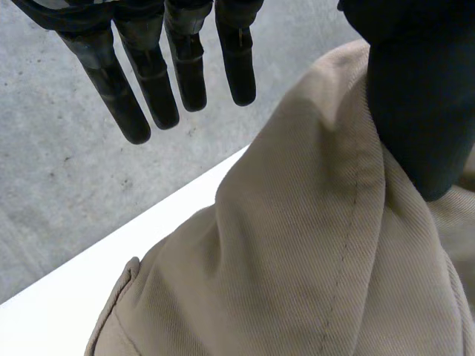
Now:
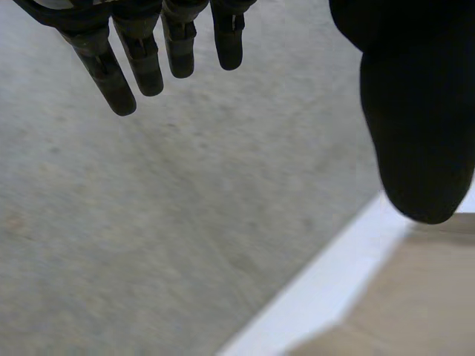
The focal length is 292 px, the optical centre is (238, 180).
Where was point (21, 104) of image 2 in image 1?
out of view
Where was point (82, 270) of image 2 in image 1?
out of view
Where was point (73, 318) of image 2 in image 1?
out of view
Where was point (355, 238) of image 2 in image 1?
[170, 204]
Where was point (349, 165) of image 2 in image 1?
[188, 131]
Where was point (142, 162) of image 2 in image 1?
out of view
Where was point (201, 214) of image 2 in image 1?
out of view
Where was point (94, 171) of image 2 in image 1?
out of view
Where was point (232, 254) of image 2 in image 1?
[13, 207]
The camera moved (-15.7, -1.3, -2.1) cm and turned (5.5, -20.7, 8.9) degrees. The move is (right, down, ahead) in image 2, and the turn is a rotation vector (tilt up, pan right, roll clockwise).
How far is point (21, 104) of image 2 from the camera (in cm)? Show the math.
Same point in image 1: out of view, so can't triangulate
Estimated depth: about 52.6 cm
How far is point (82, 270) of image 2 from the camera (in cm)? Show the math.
Same point in image 1: out of view, so can't triangulate
Estimated depth: about 50.4 cm
